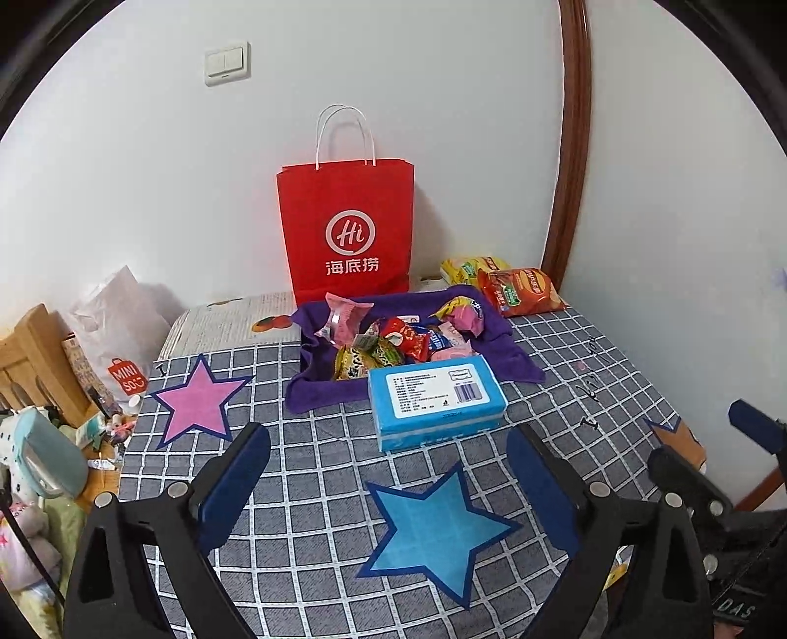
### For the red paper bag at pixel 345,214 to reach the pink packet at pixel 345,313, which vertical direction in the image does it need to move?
Down

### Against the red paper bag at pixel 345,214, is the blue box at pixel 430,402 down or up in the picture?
Down

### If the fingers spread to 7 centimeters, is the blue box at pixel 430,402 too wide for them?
Yes

